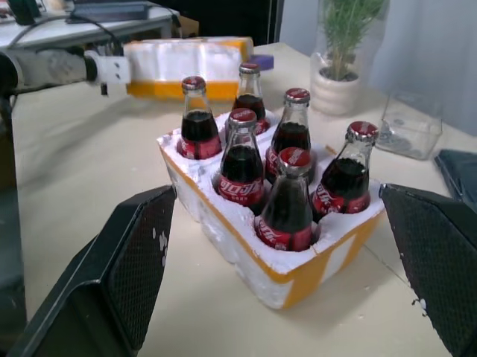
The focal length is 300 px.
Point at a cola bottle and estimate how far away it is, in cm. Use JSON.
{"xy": [341, 193], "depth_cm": 28.7}
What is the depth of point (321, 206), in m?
0.302
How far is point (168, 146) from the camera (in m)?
0.377
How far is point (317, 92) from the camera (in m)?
0.616
